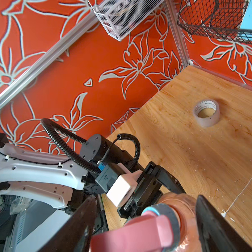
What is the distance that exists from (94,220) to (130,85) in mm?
717

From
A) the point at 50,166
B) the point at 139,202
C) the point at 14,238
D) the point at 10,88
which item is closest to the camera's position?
the point at 139,202

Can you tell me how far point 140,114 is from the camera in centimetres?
75.5

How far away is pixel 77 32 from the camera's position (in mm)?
554

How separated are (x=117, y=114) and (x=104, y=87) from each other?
16.8 centimetres

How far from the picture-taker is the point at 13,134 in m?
0.702

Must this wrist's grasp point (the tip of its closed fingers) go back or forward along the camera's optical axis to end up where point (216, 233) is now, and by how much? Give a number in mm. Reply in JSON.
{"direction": "back", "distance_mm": 33}

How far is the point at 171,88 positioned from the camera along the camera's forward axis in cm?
71.8

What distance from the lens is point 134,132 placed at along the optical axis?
2.337ft

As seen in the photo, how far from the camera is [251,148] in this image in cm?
37.8

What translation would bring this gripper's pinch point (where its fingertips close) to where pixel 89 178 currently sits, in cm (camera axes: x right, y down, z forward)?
(-10.0, 6.9, 26.7)

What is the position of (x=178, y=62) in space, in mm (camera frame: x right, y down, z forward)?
(305, -345, 771)

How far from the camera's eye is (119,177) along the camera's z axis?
19.5 cm

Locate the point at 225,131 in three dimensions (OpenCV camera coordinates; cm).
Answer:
(34.8, 1.9, 44.7)

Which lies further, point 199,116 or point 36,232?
point 36,232

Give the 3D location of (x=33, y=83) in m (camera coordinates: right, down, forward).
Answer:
(-0.361, -0.158, 0.618)

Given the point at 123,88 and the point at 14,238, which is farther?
the point at 14,238

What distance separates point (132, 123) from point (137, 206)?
0.531 m

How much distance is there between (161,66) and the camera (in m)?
0.753

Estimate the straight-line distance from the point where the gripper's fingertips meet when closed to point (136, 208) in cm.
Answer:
17.5

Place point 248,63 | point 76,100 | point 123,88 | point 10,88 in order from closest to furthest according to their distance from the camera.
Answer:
point 248,63 → point 10,88 → point 76,100 → point 123,88

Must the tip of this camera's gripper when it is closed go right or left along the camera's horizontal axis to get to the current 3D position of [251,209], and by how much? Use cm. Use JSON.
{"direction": "right", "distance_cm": 30.4}

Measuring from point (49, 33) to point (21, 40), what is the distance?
92 millimetres

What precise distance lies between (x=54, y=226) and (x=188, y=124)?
28.47 inches

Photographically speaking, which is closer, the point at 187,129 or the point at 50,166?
the point at 50,166

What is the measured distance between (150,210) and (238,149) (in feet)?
1.406

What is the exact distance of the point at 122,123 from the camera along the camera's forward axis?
869 millimetres
